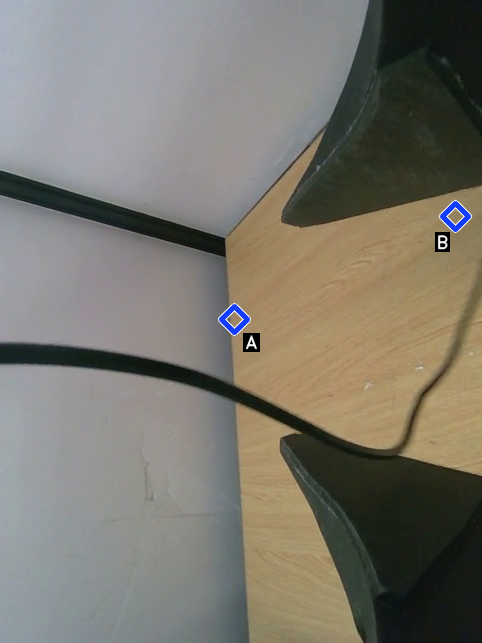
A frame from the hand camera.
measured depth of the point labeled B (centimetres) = 38.5
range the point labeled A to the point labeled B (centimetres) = 43.3
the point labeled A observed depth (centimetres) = 74.0
